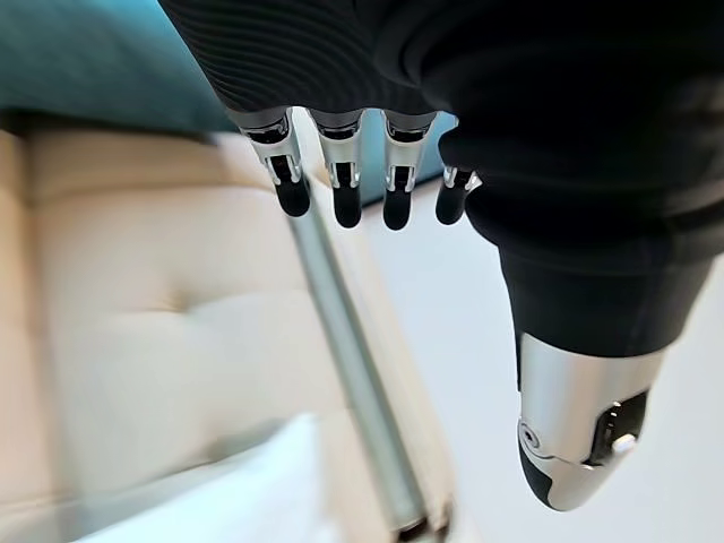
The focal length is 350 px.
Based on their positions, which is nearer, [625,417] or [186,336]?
[625,417]

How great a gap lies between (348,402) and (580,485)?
0.43m

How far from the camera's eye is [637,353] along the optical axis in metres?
0.06

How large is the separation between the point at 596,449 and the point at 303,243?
0.54 m

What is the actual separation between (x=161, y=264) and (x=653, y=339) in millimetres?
518

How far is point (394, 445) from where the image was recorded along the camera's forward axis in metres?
0.49

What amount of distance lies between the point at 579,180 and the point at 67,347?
516 millimetres

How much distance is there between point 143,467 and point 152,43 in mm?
478

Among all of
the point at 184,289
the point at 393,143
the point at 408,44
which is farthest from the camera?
the point at 184,289

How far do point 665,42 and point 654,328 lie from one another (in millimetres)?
42

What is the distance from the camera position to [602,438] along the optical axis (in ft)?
0.28

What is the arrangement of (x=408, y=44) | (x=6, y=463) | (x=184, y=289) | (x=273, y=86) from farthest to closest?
(x=184, y=289), (x=6, y=463), (x=273, y=86), (x=408, y=44)

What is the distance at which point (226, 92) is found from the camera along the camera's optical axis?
3.59 inches

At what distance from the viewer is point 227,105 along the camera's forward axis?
3.88 inches

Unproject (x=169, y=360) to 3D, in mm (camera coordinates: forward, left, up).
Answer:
(426, 241, -81)

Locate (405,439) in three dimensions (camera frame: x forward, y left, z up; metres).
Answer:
(0.485, -0.049, -0.201)

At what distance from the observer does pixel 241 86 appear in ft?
0.29

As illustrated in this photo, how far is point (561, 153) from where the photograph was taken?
0.05 meters

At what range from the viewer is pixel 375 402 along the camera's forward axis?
1.655 feet

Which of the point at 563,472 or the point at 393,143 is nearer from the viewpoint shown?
the point at 563,472

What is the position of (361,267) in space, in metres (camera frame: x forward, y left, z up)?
(0.580, 0.013, 0.041)

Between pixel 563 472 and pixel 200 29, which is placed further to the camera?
pixel 563 472

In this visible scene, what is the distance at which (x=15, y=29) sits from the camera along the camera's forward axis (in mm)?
331
